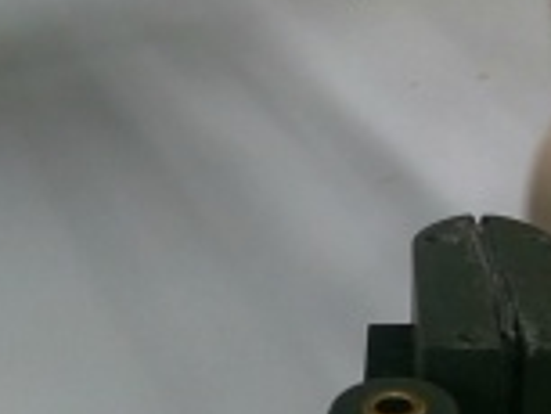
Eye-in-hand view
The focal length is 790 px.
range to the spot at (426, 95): 235mm
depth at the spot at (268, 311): 204mm
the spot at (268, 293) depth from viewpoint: 207mm
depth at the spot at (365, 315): 194mm
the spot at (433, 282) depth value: 86mm
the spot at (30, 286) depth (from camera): 237mm
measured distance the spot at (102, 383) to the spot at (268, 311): 45mm
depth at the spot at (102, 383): 207mm
